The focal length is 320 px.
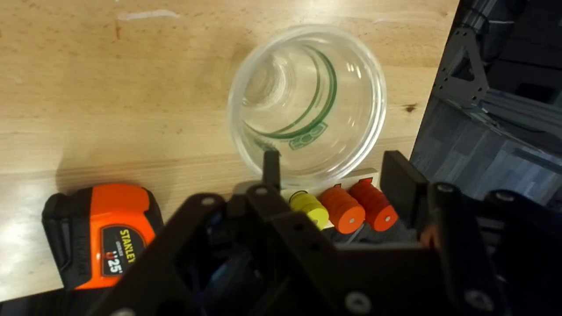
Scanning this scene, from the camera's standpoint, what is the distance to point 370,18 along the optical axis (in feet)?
1.092

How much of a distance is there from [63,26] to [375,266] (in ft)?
0.857

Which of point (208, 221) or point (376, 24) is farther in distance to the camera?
point (376, 24)

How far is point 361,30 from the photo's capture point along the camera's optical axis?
33.5 cm

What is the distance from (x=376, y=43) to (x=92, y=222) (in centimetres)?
31.6

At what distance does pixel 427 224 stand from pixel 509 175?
265.1cm

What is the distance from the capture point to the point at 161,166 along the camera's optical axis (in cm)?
29.6

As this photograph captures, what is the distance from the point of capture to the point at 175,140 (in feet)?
0.959

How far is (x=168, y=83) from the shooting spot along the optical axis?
0.891 ft

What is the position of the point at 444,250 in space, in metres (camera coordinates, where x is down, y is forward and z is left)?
(0.023, 0.083, -0.042)

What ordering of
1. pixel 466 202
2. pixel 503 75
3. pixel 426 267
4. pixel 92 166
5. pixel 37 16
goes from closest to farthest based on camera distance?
pixel 426 267, pixel 466 202, pixel 37 16, pixel 92 166, pixel 503 75

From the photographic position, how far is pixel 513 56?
1791 millimetres

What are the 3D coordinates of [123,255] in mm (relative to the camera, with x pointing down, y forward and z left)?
(73, 244, 120)

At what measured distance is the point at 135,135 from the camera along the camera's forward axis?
0.277 m

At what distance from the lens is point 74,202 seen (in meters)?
0.235

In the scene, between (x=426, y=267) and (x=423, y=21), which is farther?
(x=423, y=21)

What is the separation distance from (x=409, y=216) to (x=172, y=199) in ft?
0.779

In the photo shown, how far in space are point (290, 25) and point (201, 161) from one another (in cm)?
15.2

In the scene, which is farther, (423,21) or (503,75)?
(503,75)

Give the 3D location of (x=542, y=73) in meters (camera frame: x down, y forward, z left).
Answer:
(-0.445, 1.685, -1.358)

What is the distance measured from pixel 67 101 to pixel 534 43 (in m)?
2.175

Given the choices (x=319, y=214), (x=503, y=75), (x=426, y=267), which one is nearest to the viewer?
(x=426, y=267)

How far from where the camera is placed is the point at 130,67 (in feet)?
0.839
